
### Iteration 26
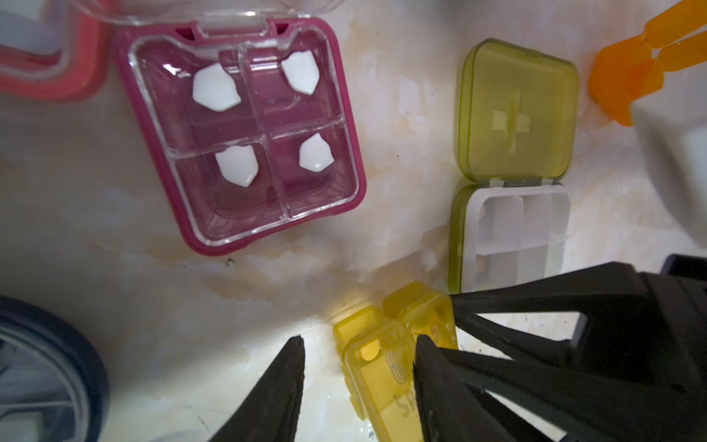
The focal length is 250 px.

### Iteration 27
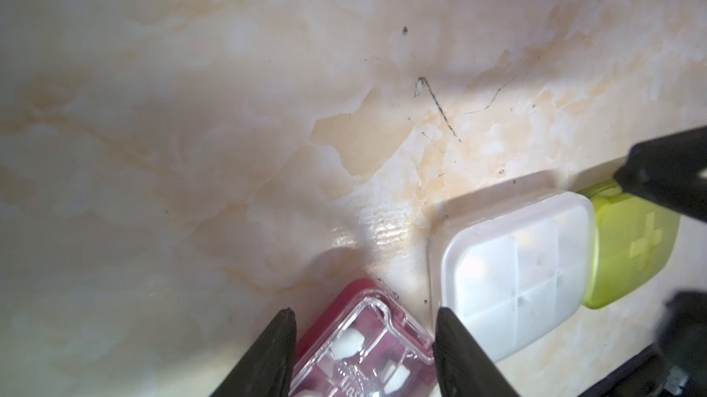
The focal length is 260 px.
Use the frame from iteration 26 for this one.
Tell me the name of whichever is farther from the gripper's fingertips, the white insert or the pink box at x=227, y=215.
white insert
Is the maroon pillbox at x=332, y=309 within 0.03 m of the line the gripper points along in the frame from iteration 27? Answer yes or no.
Yes.
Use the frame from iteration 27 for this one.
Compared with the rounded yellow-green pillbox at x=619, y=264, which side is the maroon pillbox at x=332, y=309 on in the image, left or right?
left
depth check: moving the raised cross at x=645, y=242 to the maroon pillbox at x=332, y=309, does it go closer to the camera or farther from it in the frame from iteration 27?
closer
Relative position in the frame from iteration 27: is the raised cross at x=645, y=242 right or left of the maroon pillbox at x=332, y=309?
right
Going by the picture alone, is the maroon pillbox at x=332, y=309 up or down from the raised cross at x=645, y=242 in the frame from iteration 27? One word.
down
